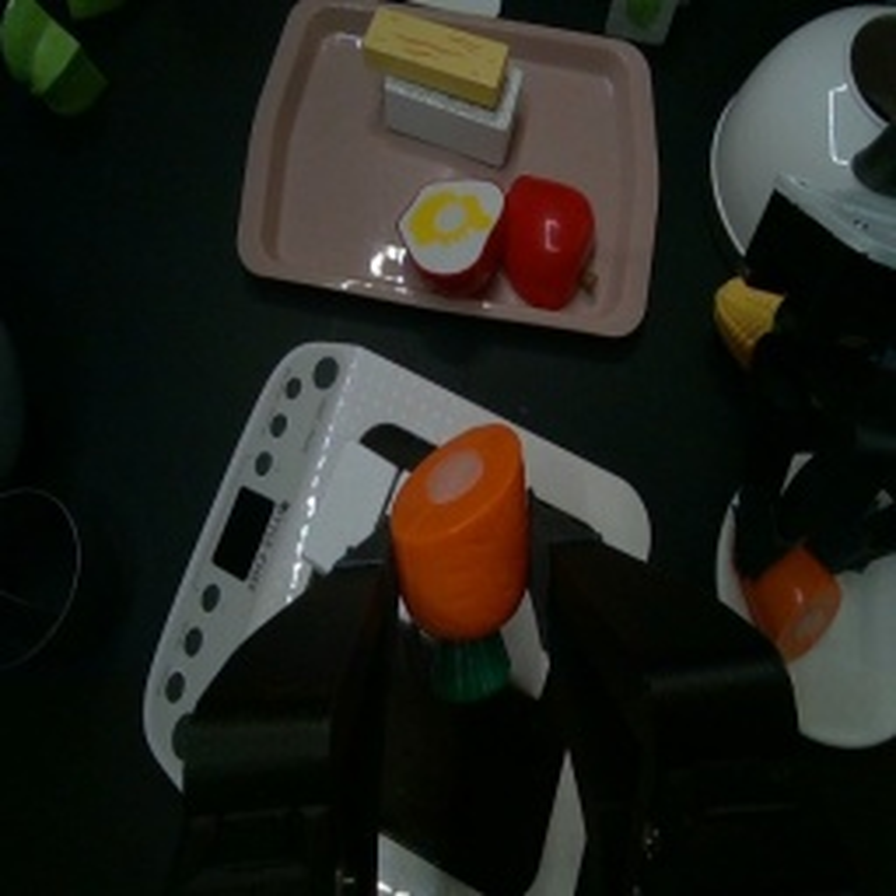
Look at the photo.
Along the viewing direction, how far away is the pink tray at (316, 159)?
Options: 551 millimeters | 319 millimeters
319 millimeters
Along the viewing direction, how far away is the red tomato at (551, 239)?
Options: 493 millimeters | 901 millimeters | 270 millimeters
270 millimeters
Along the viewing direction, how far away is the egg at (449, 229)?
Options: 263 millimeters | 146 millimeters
263 millimeters
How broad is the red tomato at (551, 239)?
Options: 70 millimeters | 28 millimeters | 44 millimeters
44 millimeters
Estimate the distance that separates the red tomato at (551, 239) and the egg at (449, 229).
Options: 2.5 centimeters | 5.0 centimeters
5.0 centimeters
